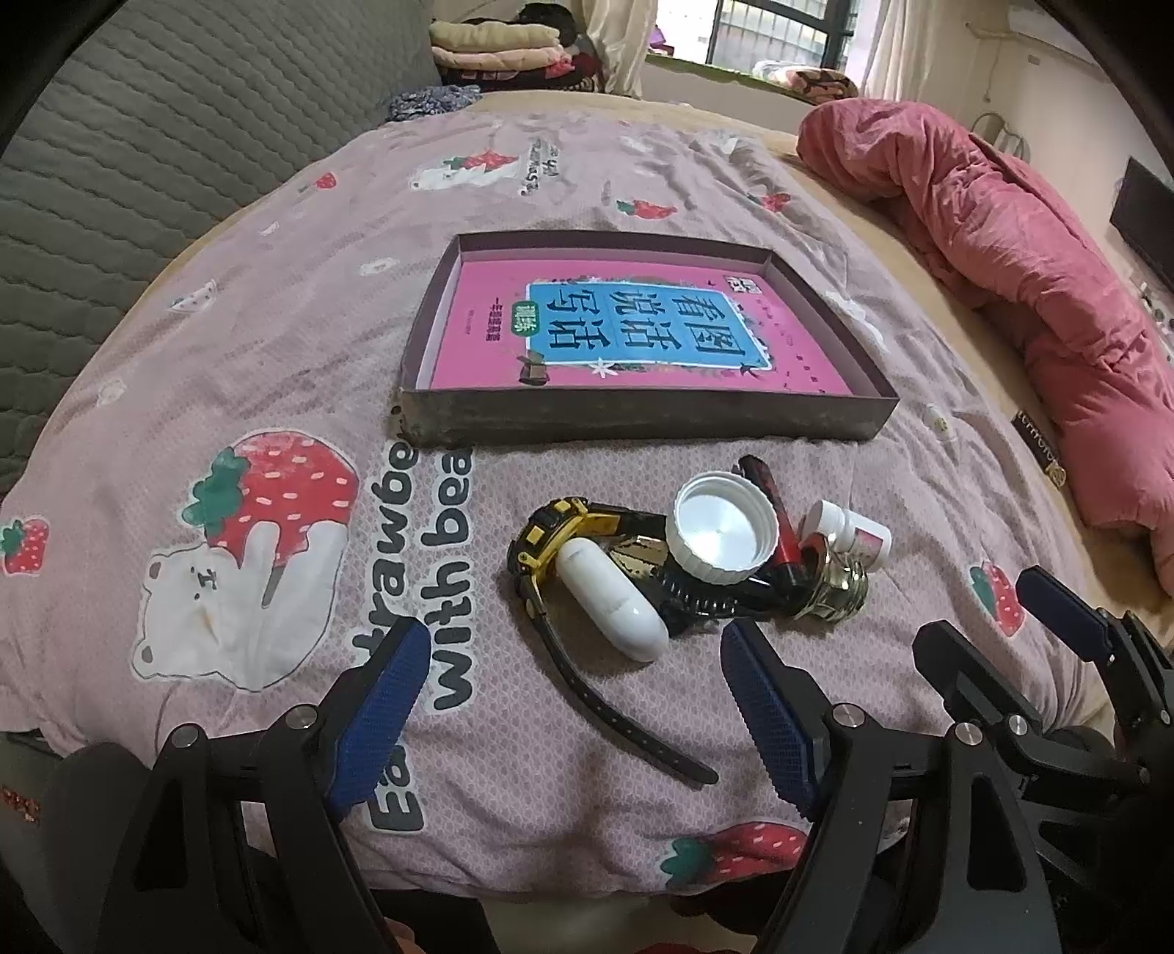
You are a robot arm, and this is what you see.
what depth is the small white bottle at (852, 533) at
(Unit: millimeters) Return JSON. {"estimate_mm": 201}
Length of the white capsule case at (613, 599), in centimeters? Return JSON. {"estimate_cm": 6.1}
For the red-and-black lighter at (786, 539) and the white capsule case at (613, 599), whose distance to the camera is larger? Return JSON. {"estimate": "red-and-black lighter"}
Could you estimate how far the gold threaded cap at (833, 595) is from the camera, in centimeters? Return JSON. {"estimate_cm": 18.1}
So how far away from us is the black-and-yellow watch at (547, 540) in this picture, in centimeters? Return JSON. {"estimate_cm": 18.8}
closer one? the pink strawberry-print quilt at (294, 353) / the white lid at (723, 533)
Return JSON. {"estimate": "white lid"}
